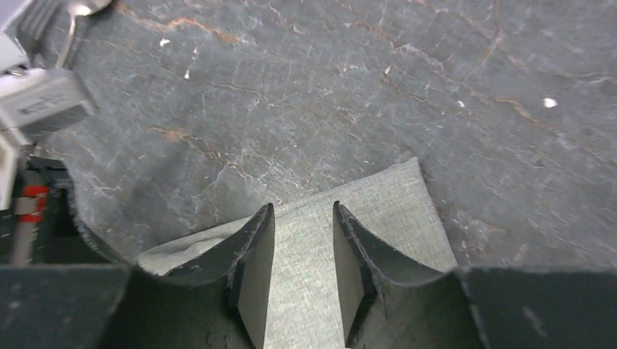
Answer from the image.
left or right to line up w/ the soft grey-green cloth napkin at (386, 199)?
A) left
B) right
B)
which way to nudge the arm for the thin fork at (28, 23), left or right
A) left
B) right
A)
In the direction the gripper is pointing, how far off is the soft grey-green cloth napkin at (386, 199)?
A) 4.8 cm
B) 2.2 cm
A)
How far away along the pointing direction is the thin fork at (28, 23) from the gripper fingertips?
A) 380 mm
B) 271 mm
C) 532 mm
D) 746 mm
B)
